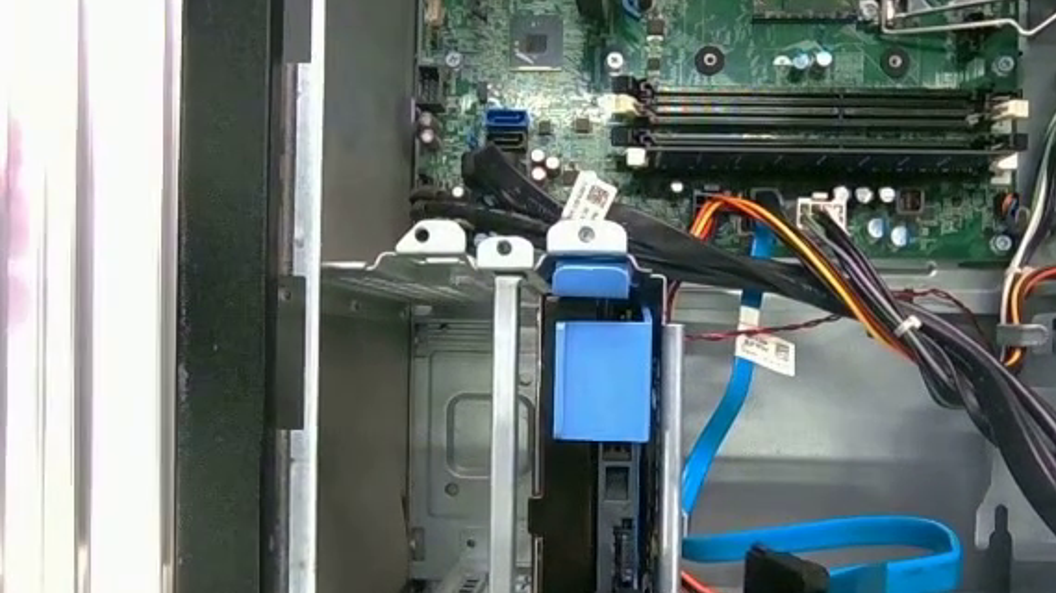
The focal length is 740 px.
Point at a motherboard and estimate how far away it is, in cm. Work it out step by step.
Position in the image: (780, 4)
Edges: (418, 63), (1020, 81)
Size in pixels = sqrt((1020 - 418)^2 + (81 - 63)^2) = 602 px
Actual size ≈ 24.7 cm
Distance from the camera = focal length * actual size / size in pixels = 740 * 24.7 / 602 = 30.4 cm
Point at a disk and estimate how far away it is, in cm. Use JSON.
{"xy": [603, 447], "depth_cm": 16.6}
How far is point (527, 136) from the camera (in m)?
0.300
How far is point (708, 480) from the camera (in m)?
0.318
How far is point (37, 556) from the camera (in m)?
0.330
